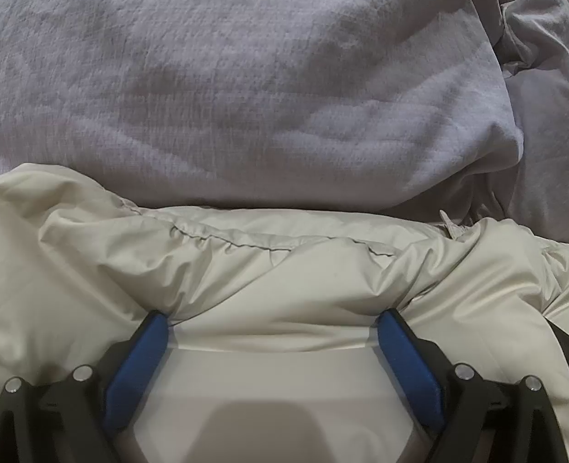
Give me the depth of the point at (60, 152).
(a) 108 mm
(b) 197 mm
(a)

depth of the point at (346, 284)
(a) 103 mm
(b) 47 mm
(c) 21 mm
(a)

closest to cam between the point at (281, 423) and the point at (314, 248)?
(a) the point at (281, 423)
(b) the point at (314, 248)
(a)

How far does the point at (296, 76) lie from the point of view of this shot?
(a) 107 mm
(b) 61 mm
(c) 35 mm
(a)

